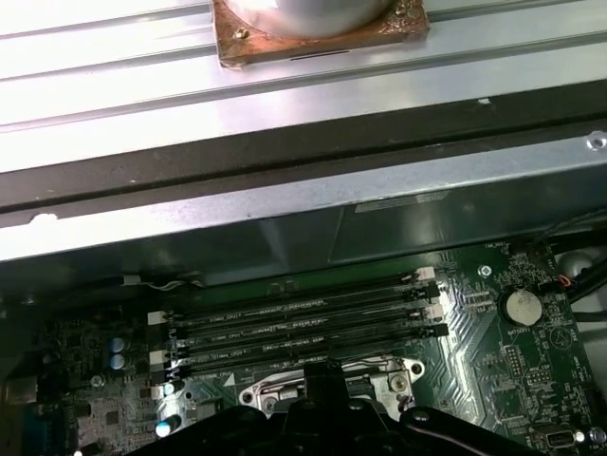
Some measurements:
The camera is 24.4 centimetres above the table.
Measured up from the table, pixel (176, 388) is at 2.8 centimetres.
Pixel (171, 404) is 2.5 centimetres above the table.
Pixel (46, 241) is 17.2 centimetres above the table.
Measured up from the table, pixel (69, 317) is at 2.3 centimetres.
